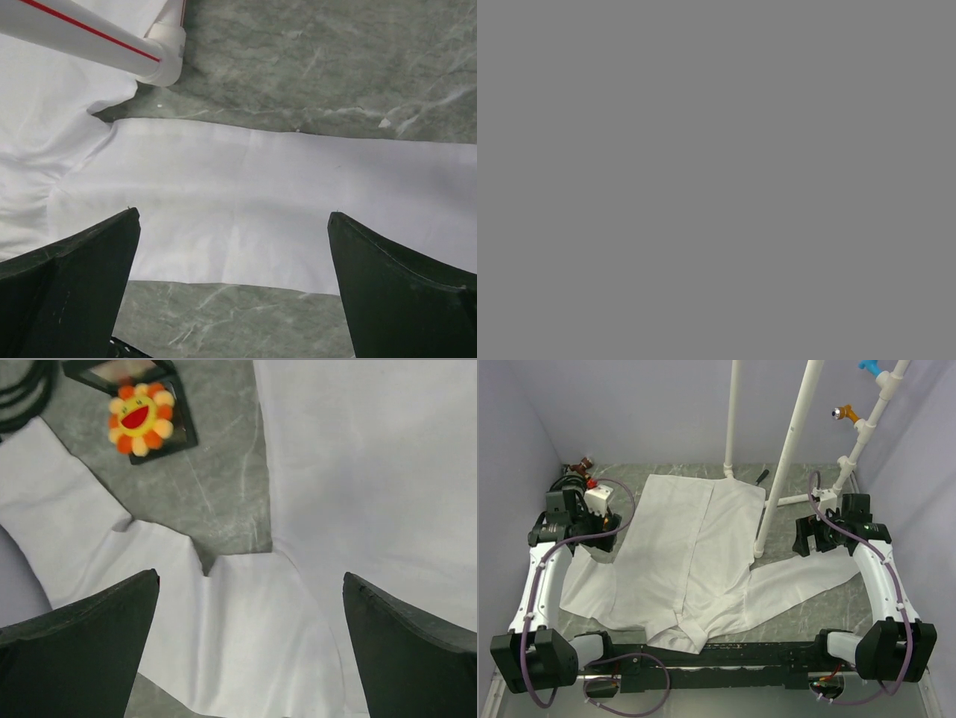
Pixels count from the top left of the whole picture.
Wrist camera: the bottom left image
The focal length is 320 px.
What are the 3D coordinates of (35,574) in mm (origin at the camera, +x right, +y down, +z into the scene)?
(-220, 39, 365)

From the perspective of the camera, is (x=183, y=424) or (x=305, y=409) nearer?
(x=305, y=409)

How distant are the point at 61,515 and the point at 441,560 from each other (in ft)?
1.236

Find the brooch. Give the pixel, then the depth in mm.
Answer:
(140, 418), 295 mm

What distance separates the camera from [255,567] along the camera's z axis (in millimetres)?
309

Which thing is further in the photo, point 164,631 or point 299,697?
point 164,631

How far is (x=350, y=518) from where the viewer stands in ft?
0.954

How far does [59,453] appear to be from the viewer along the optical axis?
34.8cm

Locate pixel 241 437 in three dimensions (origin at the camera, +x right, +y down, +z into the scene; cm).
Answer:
(0.3, -9.7, 30.9)

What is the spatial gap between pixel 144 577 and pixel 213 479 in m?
0.199

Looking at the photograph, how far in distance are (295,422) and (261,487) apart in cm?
6.7

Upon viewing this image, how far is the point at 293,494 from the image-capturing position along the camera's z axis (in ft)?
0.984

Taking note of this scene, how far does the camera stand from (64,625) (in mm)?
85

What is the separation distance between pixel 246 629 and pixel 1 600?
0.820ft

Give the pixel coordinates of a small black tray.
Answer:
(180, 425)

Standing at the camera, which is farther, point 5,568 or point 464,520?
point 5,568

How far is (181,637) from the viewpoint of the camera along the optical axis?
0.340m

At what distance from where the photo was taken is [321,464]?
291mm

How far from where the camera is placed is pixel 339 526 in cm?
29.3
